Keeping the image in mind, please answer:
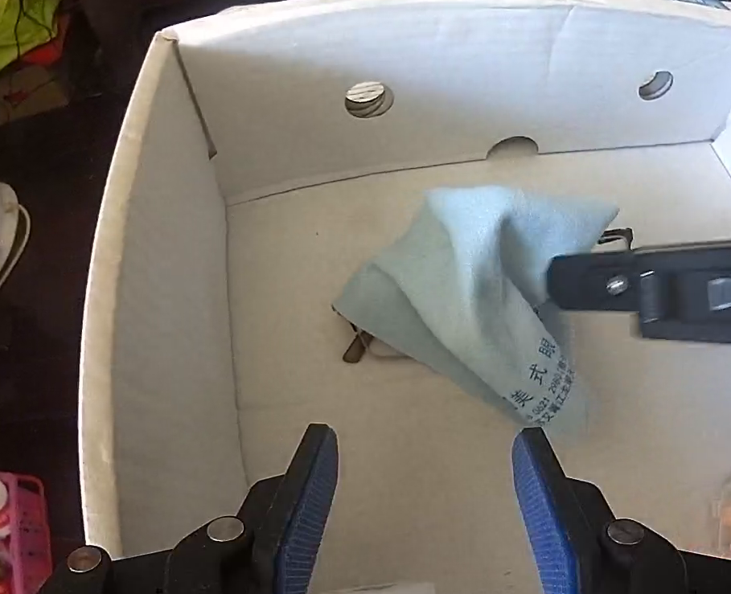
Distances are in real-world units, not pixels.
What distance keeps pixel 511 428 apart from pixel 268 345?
10.7 centimetres

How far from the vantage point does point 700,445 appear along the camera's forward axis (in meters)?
0.177

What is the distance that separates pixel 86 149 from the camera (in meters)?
0.866

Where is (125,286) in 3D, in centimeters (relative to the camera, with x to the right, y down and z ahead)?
(-6.2, -0.3, 11.6)

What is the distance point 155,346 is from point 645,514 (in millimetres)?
194

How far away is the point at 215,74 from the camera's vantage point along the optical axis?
0.606 feet

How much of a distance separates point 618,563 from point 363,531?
128mm

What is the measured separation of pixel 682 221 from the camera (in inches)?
8.97

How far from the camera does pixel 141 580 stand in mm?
71

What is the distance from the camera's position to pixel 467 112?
0.718 ft

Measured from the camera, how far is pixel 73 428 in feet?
2.033

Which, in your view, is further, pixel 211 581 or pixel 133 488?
pixel 133 488

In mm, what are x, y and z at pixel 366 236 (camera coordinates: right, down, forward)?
(0, -28, 233)

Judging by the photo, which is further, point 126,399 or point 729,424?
point 729,424

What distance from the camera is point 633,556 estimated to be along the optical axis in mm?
62

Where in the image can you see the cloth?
(476, 284)

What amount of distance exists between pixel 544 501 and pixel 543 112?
7.89 inches

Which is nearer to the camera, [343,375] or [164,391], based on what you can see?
[164,391]
